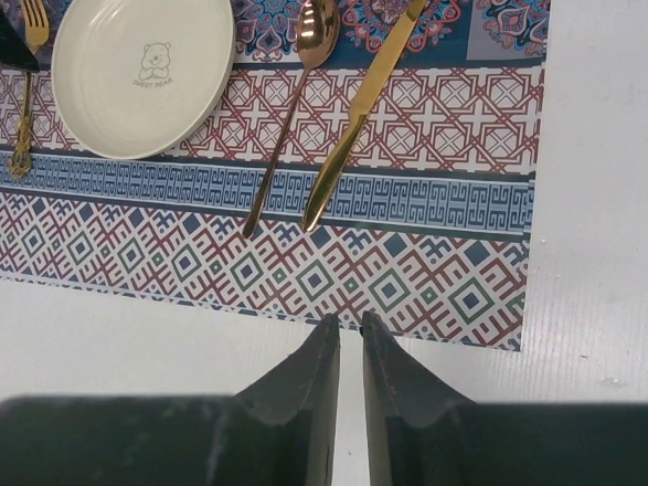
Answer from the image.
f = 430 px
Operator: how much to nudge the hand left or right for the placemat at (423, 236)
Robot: Right: 5 cm
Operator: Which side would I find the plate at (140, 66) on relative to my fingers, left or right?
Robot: Left
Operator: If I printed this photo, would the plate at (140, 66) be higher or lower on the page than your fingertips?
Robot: Higher
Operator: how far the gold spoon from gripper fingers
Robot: 30 cm
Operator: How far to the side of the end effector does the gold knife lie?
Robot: Right: 3 cm
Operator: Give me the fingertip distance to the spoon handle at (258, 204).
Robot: 25 cm
